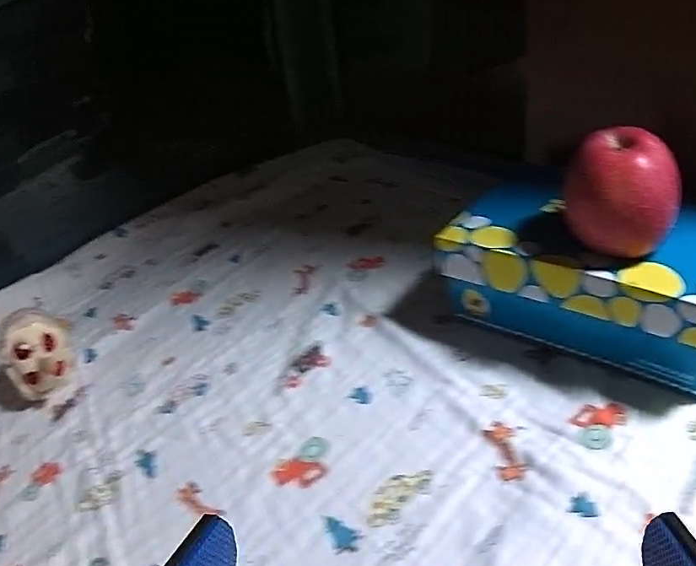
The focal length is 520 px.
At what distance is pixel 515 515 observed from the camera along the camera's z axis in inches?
10.72

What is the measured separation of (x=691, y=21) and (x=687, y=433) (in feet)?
1.055

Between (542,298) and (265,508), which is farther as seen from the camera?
(542,298)

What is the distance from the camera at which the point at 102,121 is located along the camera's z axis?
2.151ft

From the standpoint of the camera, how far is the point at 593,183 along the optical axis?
29.7 centimetres

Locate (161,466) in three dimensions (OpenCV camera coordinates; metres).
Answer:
(-0.149, 0.134, 0.366)

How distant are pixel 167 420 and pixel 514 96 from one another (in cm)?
55.4

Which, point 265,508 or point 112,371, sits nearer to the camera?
point 265,508

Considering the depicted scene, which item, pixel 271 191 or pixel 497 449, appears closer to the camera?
pixel 497 449

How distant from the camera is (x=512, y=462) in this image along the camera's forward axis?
0.998ft

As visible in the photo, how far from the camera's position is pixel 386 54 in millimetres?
754

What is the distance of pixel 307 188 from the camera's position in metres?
0.734

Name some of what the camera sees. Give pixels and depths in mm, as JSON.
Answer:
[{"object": "red apple", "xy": [623, 190], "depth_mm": 286}, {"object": "blue tissue box", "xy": [597, 299], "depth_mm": 315}, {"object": "patterned tablecloth", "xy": [353, 443], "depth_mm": 349}]

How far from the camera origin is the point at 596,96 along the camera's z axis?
1.348 ft

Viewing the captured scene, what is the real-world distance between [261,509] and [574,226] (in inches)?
11.11

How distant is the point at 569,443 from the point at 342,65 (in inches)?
28.71

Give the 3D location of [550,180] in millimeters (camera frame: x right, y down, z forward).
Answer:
(177, -97, 436)

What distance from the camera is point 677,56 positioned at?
0.334 metres
